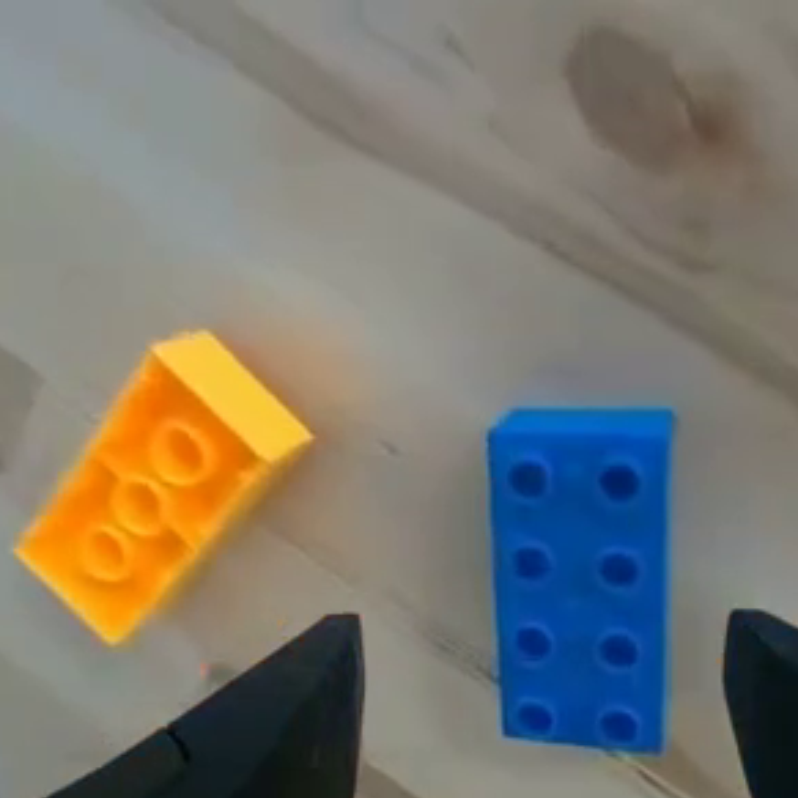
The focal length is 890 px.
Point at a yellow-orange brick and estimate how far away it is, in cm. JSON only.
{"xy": [160, 486], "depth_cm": 17.7}
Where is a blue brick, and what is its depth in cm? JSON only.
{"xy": [577, 574], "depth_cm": 15.9}
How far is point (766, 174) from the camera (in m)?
0.150
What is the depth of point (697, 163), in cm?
15.3
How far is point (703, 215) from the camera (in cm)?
15.5
